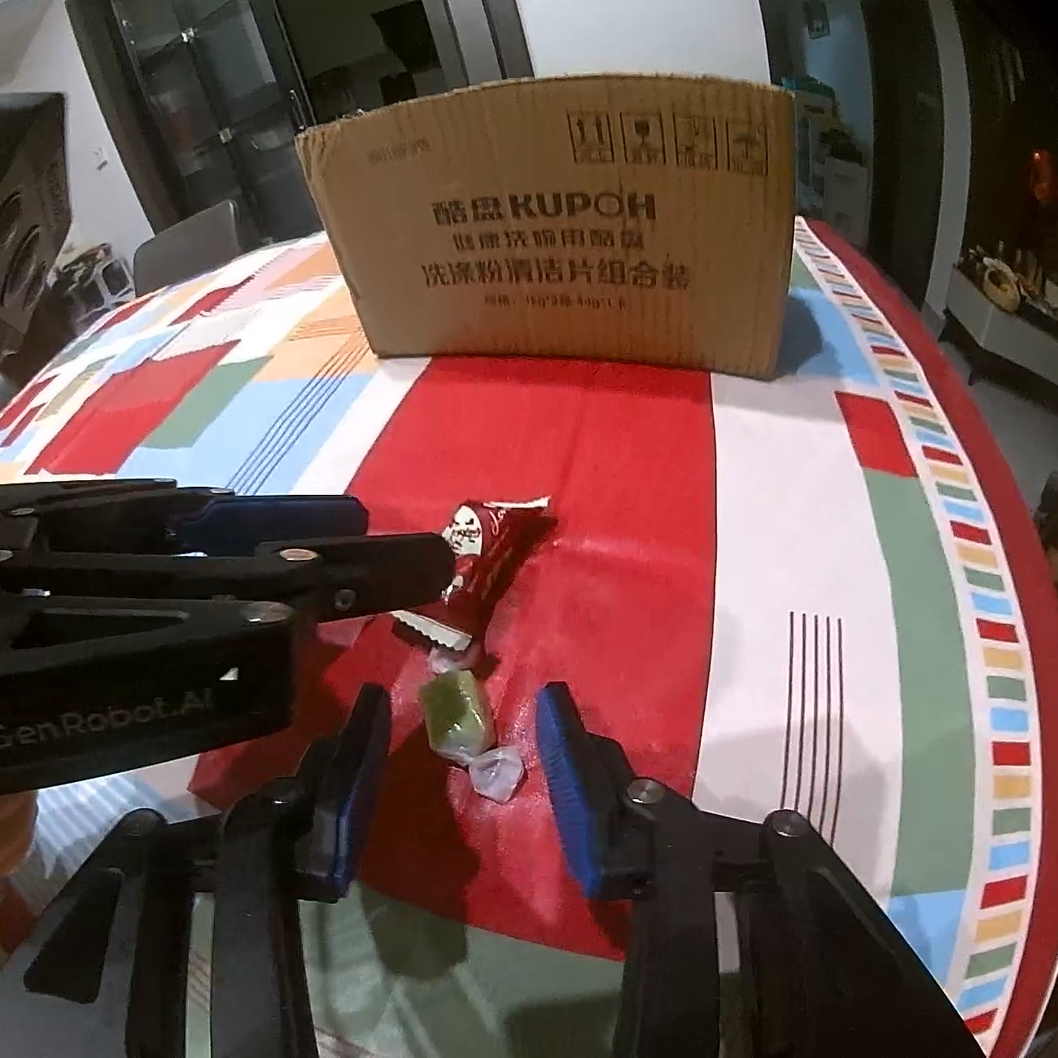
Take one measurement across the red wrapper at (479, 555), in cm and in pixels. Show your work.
Actual span: about 5.5 cm
Edges: (427, 639), (512, 503)
Span in the image = sqrt((512 - 427)^2 + (639 - 503)^2) = 160 px
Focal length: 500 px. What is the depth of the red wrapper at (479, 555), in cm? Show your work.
Depth = focal length * actual span / span in the image = 500 * 5.5 / 160 = 17.2 cm
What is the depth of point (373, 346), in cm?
28.7
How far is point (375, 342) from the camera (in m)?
0.28
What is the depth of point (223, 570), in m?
0.08
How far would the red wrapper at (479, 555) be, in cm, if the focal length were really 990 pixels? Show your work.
Depth = focal length * actual span / span in the image = 990 * 5.5 / 160 = 34.0 cm
